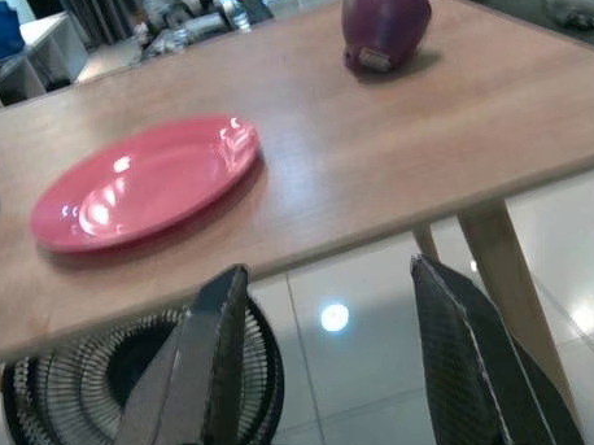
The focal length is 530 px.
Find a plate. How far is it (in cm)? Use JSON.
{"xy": [145, 179], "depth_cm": 47.7}
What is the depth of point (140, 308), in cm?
33.3
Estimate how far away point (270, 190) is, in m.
0.403
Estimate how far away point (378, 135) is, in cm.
42.7
